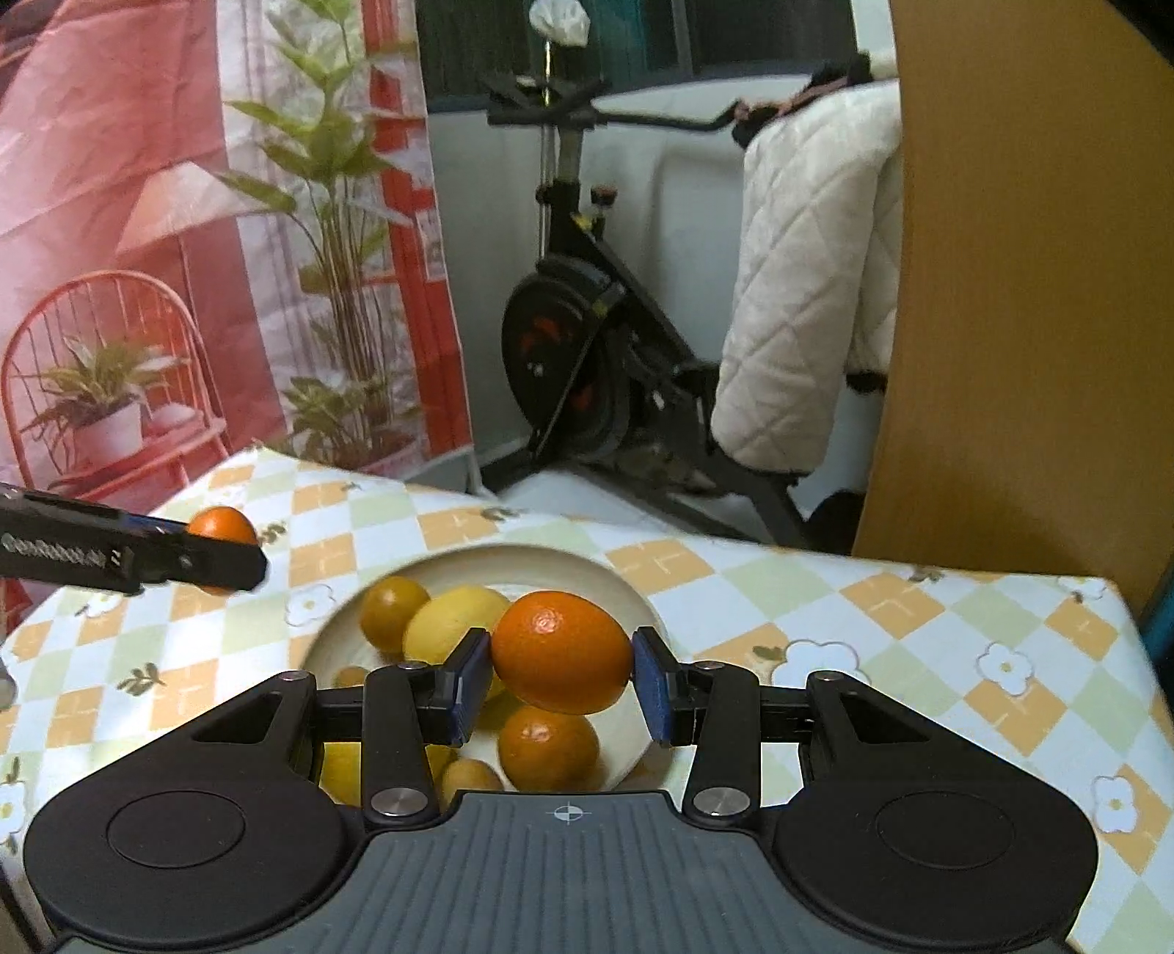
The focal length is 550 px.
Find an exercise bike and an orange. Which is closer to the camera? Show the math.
Exercise bike: at (601, 372), depth: about 115.4 cm
Orange: at (560, 654), depth: about 13.4 cm
Comparison: 13.4 < 115.4
Answer: orange
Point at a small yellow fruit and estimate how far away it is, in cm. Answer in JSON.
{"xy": [393, 601], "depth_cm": 28.5}
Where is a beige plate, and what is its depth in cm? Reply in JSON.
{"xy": [507, 568], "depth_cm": 33.6}
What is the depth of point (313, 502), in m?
0.468
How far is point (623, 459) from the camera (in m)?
1.398
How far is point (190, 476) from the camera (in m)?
0.837
